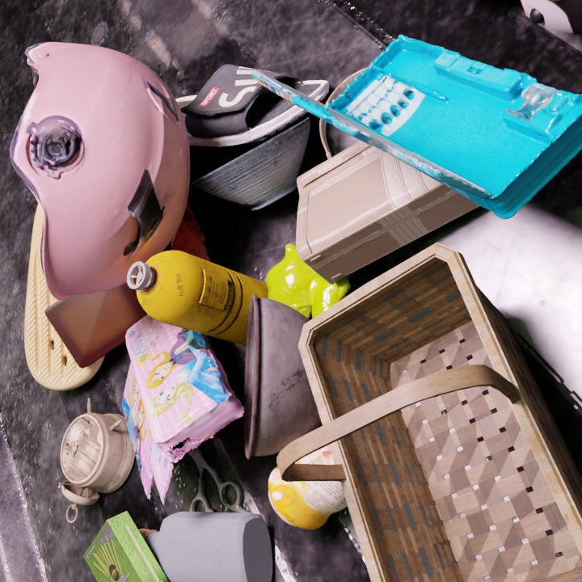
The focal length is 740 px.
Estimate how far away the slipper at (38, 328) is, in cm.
94.5
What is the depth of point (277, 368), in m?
0.626
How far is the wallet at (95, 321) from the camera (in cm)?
89.2
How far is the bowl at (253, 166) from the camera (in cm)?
75.8
